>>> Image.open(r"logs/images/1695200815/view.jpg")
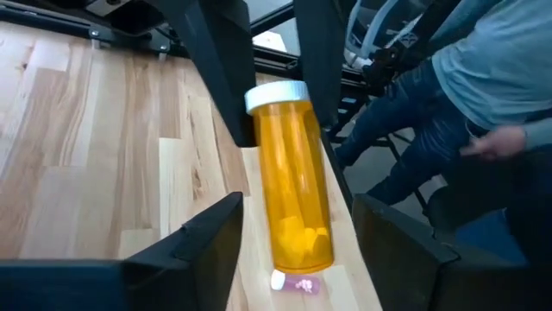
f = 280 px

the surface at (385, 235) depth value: 0.08 metres
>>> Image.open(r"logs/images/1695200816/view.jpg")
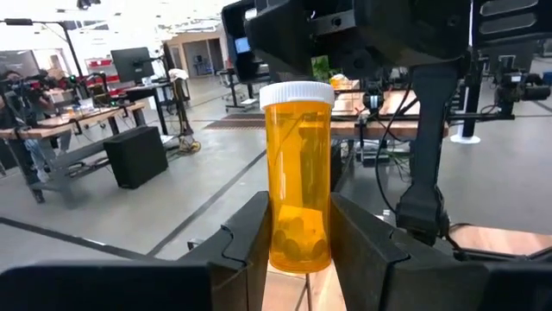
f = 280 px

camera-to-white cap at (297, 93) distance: 0.09 metres
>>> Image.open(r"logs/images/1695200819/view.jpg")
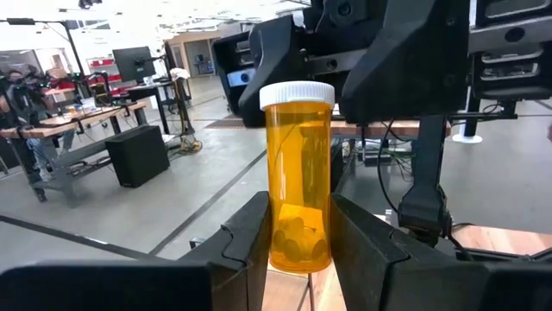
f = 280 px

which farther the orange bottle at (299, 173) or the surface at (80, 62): The surface at (80, 62)
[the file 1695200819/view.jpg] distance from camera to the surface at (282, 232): 0.09 metres
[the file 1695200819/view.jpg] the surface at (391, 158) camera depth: 2.48 metres
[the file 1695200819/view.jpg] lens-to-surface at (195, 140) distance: 4.09 metres
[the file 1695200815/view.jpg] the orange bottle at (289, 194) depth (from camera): 0.09 metres
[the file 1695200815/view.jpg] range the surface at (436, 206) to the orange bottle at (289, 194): 1.33 metres
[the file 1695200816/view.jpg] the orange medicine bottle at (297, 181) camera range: 0.09 metres
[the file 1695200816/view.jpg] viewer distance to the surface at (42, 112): 2.82 metres
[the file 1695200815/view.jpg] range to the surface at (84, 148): 0.37 metres
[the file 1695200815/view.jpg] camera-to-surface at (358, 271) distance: 0.44 metres
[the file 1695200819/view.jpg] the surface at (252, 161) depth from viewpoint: 3.41 metres
